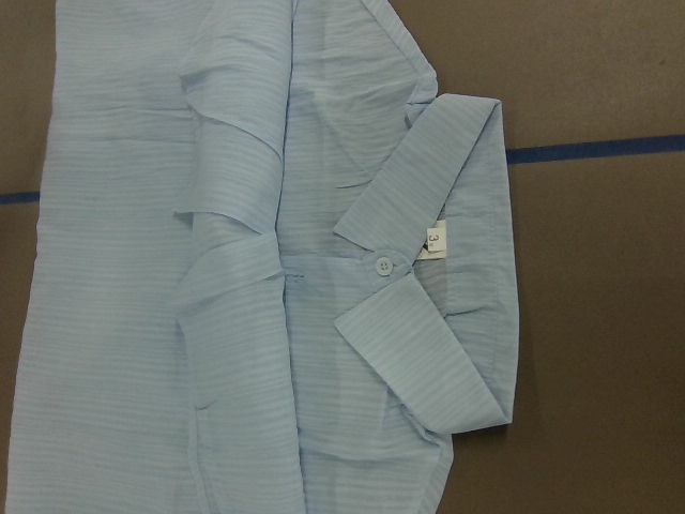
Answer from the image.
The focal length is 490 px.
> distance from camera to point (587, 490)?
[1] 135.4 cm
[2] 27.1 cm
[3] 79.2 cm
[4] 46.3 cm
2
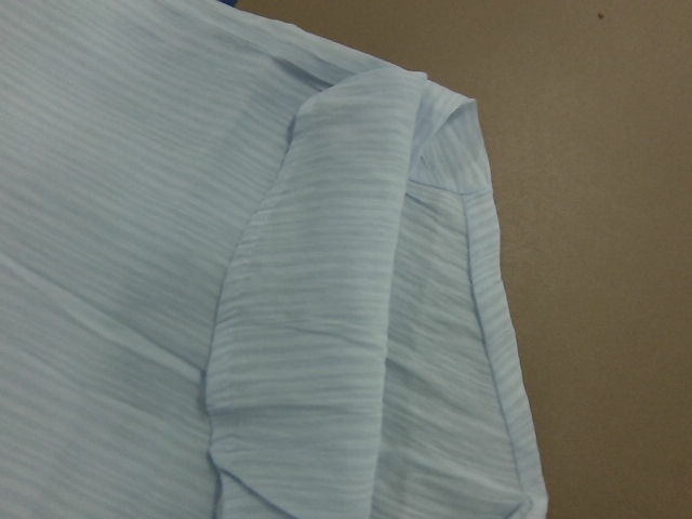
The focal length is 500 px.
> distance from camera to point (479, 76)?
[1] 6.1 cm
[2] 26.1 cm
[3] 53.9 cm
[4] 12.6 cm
2
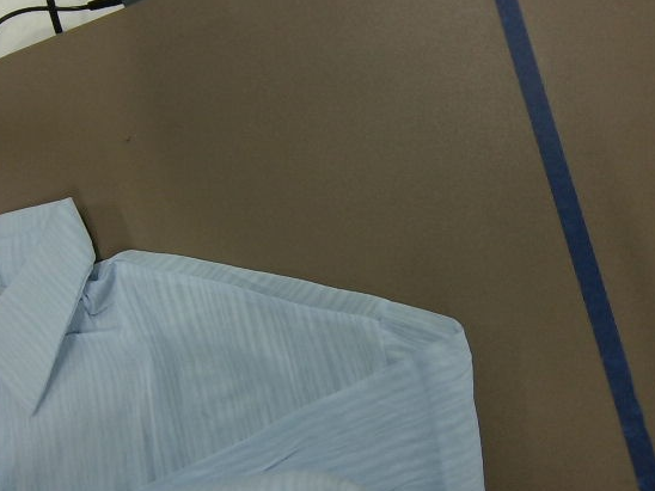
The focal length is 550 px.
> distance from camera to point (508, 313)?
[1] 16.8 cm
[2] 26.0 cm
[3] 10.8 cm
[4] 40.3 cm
2
